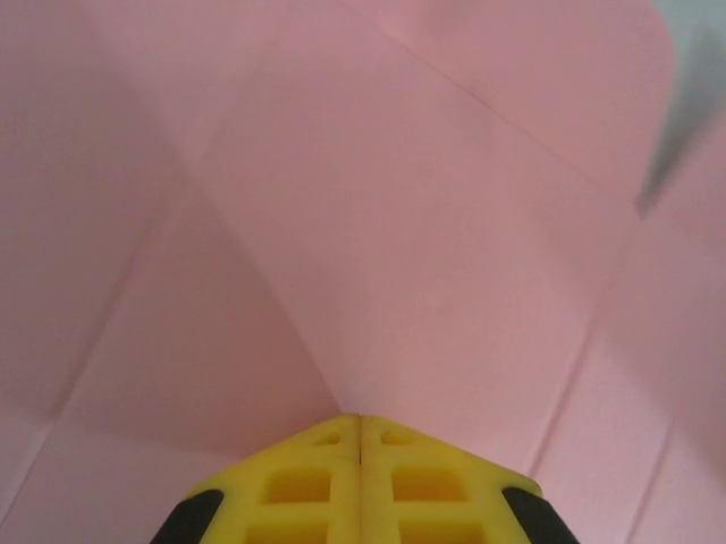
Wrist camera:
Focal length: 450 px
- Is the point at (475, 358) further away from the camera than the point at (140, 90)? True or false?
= true
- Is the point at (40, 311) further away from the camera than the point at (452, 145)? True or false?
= false
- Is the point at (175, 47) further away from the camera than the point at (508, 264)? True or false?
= false
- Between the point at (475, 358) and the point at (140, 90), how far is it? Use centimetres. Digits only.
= 8.9
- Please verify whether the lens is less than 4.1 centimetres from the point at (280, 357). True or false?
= false
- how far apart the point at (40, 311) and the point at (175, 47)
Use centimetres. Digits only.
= 5.3
